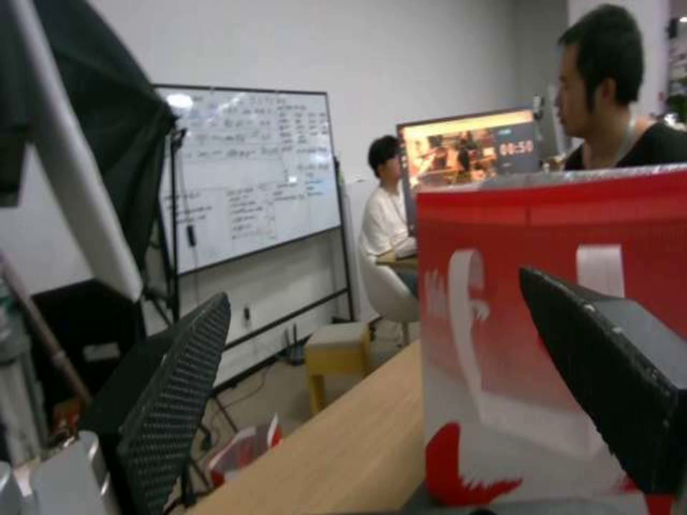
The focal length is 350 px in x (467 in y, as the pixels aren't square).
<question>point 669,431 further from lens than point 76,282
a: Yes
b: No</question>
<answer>b</answer>
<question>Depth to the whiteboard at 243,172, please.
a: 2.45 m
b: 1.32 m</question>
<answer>a</answer>
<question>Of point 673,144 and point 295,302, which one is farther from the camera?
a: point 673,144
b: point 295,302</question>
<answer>b</answer>
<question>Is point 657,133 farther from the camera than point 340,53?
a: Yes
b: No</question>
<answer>b</answer>
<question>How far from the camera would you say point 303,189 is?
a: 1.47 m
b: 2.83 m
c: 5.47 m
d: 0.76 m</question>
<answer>b</answer>
